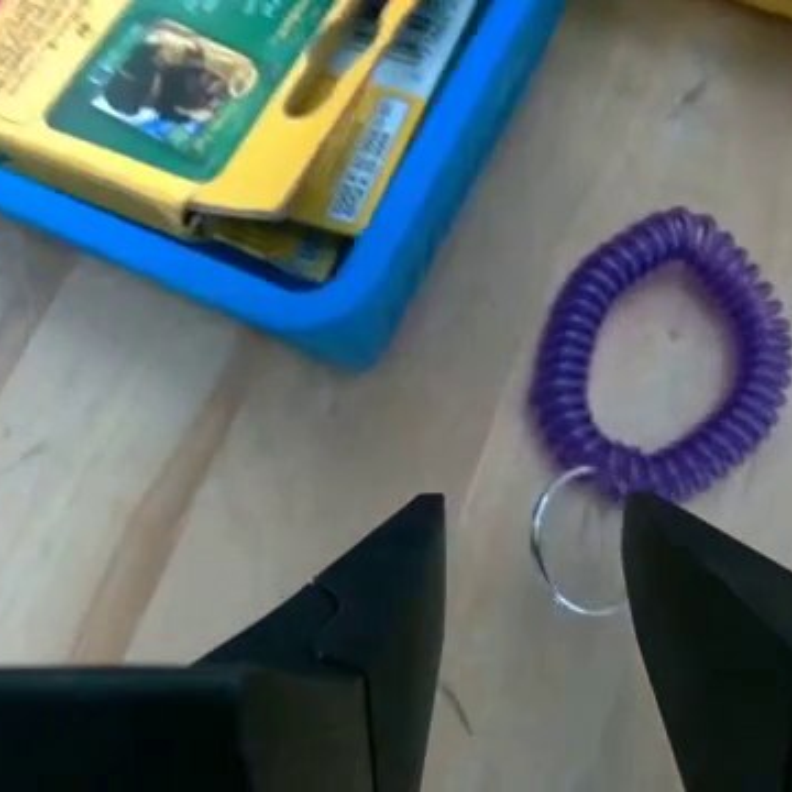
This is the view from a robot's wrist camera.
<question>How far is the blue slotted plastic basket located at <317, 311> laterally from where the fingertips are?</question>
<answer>2.7 centimetres to the left.</answer>
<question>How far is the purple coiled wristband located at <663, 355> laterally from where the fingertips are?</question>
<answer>2.7 centimetres to the right.</answer>
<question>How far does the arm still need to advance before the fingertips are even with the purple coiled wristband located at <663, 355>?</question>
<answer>3.3 centimetres.</answer>
